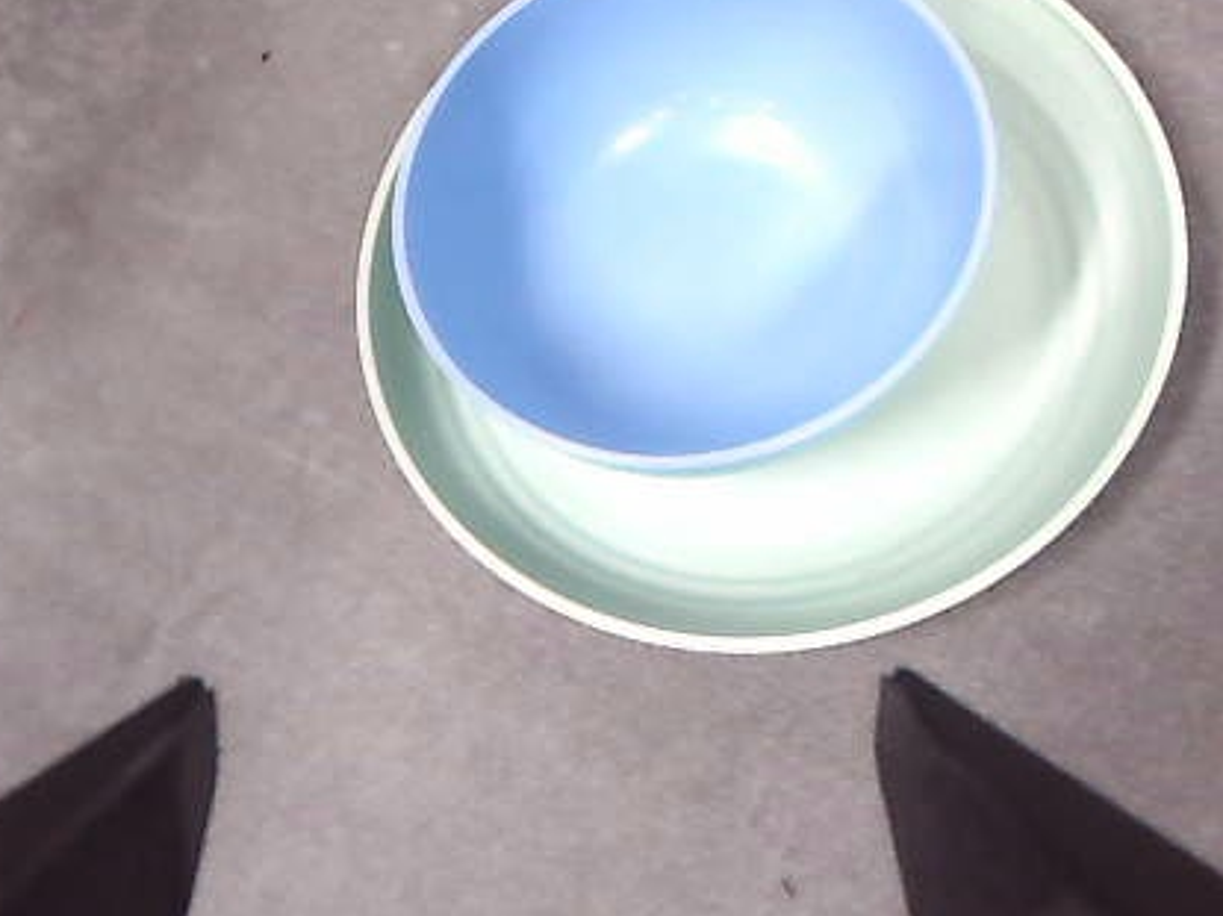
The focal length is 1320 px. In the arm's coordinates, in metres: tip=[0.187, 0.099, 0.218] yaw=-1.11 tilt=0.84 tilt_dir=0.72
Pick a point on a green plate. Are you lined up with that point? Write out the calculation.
Green plate: pixel (870, 528)
Going straight down, the gripper lands at: (789, 897)
Gap right in the image ≈ 0.027 m
Gap up in the image ≈ 0.083 m
Image right, in the arm's axes = (cos(yaw), sin(yaw)) = (cos(-1.11), sin(-1.11)) = (0.445, -0.896)
Image up, in the arm's axes = (-sin(yaw), cos(yaw)) = (0.896, 0.445)
Move = gap right × image right + gap up × image up = 0.027 × (0.445, -0.896) + 0.083 × (0.896, 0.445) = (0.086, 0.013) m
Goal = tip + move = (0.187, 0.099) + (0.086, 0.013) = (0.273, 0.112) m
Length of the move = √(0.086² + 0.013²) = 0.087 m
Lined up (within 0.02 m)? 0.087 ≥ 0.02, so no
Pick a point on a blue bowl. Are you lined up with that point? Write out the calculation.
Blue bowl: pixel (694, 189)
Going straight down, the gripper lands at: (789, 897)
Gap right in the image ≈ -0.012 m
Gap up in the image ≈ 0.185 m
Image right, in the arm's axes = (cos(yaw), sin(yaw)) = (cos(-1.11), sin(-1.11)) = (0.445, -0.896)
Image up, in the arm's axes = (-sin(yaw), cos(yaw)) = (0.896, 0.445)
Move = gap right × image right + gap up × image up = -0.012 × (0.445, -0.896) + 0.185 × (0.896, 0.445) = (0.160, 0.093) m
Goal = tip + move = (0.187, 0.099) + (0.160, 0.093) = (0.347, 0.192) m
Length of the move = √(0.160² + 0.093²) = 0.185 m
Lined up (within 0.02 m)? 0.185 ≥ 0.02, so no
